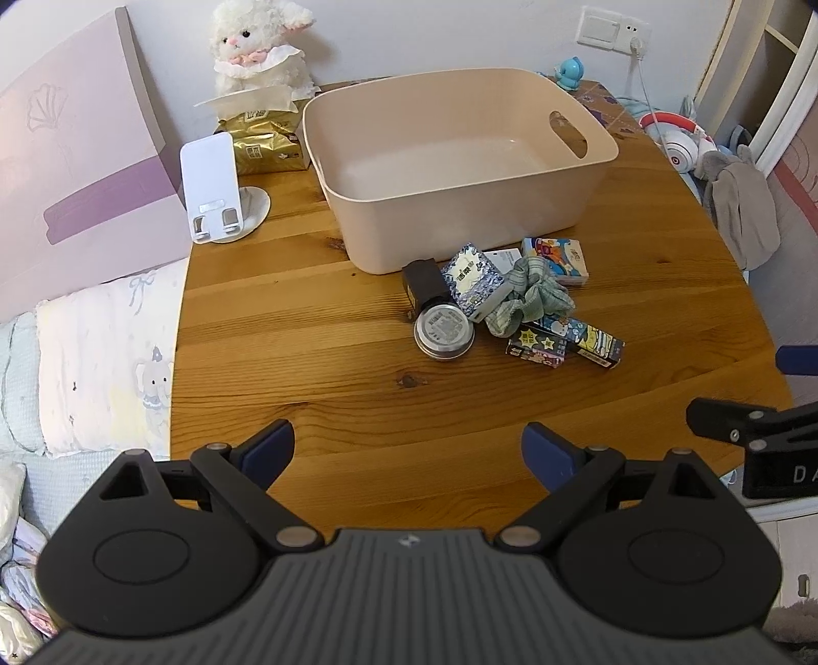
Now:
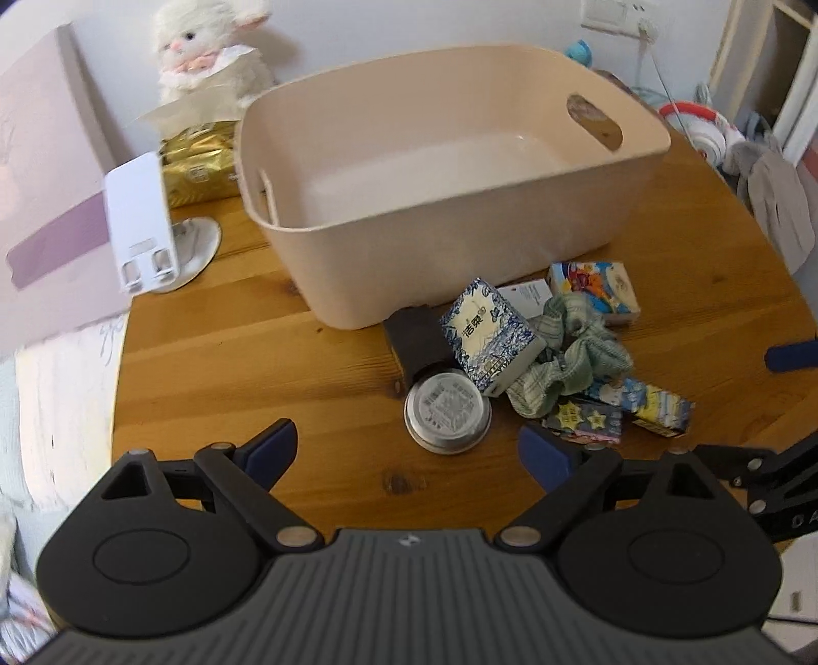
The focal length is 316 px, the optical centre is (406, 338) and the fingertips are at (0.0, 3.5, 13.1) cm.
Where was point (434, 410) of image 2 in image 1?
[435, 327]
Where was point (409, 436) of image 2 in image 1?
[416, 346]
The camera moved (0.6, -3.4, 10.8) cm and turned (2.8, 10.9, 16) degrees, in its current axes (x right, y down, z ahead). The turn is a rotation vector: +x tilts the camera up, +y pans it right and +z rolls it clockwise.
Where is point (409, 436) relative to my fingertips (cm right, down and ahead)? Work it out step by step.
Match in image 1: (416, 346)
Lens distortion: small
Corrected for the turn = (416, 346) rotated by (-2.8, -10.9, -16) degrees = (360, 367)
Disparity in y = 367 − 436 = -69 px
Pixels from centre = 367 − 338 = 29 px
Depth = (focal length × move down − pixels from centre × move ahead) / disparity = (316 × (-3.4) − 29 × 10.8) / (-69) = (-1074.4 − 313.2) / (-69) = -1387.6 / (-69) = 20.1 cm
Right of the camera ≈ 0.2 cm
Down from the camera ≈ 6.4 cm
From the fingertips = (right, down, depth) − fingertips = (0.2, 6.4, 20.1) − (0.0, 3.5, 13.1) = (0.2, 2.9, 7.0) cm
Would the fingertips close on that exact spot? no
